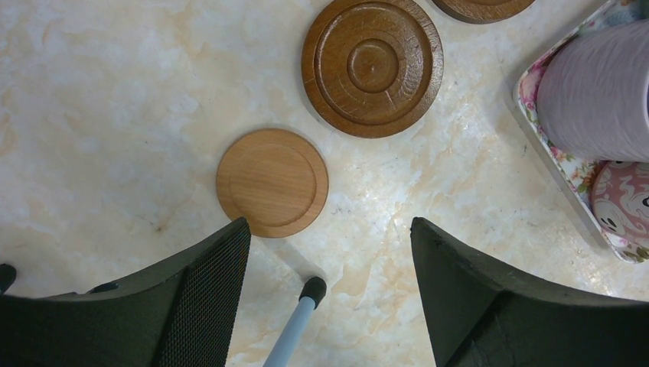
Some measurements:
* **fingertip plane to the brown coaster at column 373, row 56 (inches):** 6.2
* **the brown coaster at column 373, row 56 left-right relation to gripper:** right
